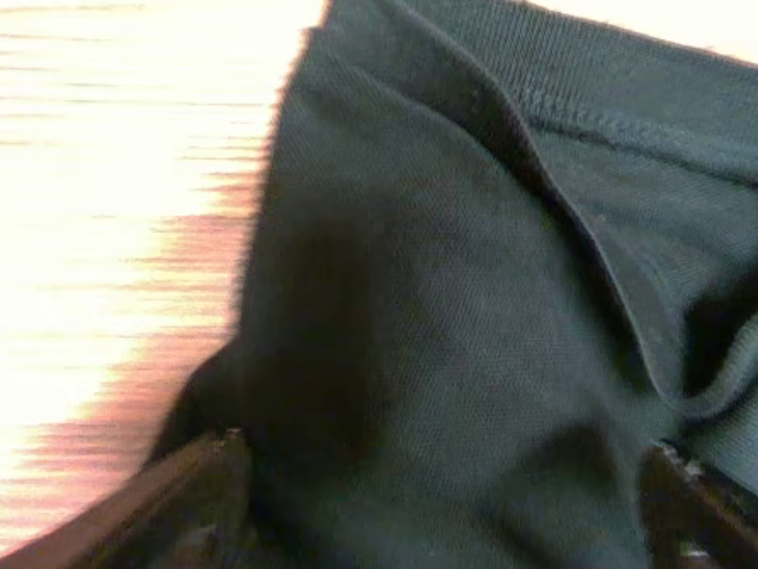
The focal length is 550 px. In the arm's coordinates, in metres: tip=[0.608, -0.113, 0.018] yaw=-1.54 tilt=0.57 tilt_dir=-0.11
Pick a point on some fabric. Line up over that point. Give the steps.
Fabric: pixel (599, 253)
Going straight down, the gripper lands at: (436, 439)
Gap right in the picture ≈ 0.034 m
Gap up in the picture ≈ 0.039 m
Picture right, in the arm's axes = (cos(yaw), sin(yaw)) = (cos(-1.54), sin(-1.54)) = (0.031, -1.000)
Picture up, in the arm's axes = (-sin(yaw), cos(yaw)) = (1.000, 0.031)
Move = gap right * picture right + gap up * picture up = 0.034 * (0.031, -1.000) + 0.039 * (1.000, 0.031) = (0.040, -0.033) m
Goal = tip + move = (0.608, -0.113) + (0.040, -0.033) = (0.648, -0.146) m
Distance to move = sqrt(0.040^2 + (-0.033)^2) = 0.052 m
Already lined up (within 0.02 m)? 0.052 >= 0.02, so no
